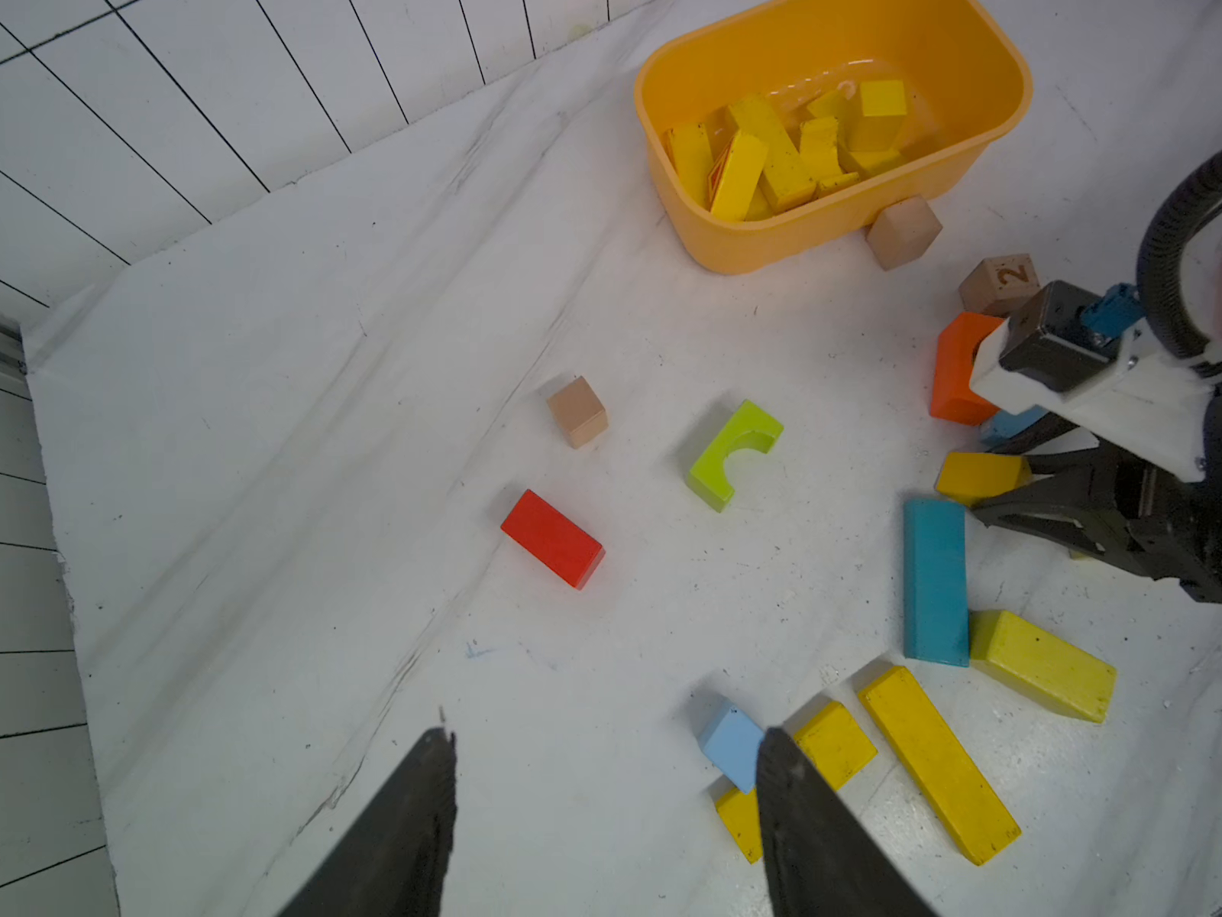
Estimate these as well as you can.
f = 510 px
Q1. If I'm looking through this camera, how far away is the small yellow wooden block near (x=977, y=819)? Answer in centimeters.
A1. about 27.0 centimeters

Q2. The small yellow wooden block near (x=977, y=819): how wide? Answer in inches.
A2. about 1.2 inches

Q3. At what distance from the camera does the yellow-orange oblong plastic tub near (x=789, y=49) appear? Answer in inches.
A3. about 15.6 inches

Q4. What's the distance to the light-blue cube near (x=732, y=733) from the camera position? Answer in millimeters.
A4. about 276 millimeters

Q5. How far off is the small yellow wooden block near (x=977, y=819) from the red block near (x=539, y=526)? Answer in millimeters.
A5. about 275 millimeters

